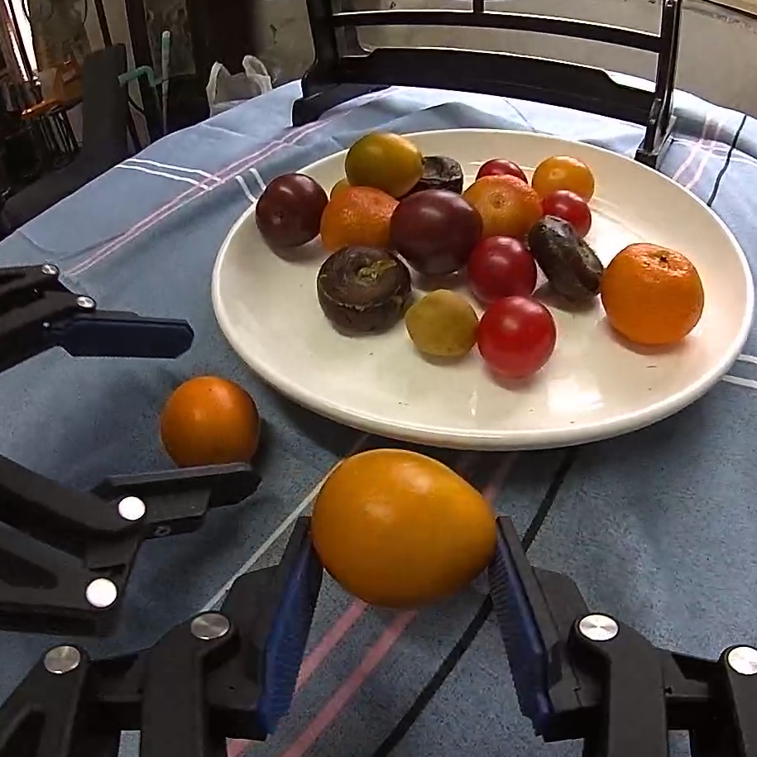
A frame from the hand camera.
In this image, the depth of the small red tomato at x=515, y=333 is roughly 18.0 centimetres.
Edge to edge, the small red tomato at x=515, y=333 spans 2.8 centimetres.
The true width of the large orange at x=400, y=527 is 3.7 centimetres.
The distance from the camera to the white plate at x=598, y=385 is 18.9 centimetres.
